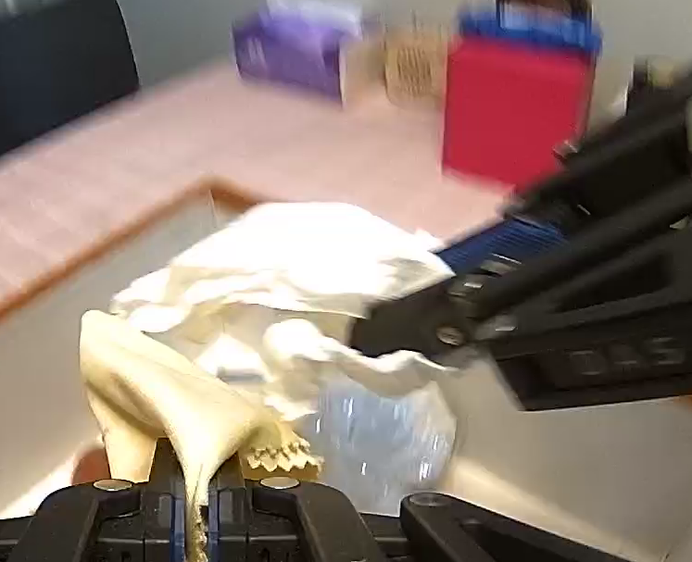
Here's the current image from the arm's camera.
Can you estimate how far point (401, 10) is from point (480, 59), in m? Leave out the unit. 0.245
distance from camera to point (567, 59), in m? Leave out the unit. 0.529
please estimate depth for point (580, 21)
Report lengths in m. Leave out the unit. 0.568
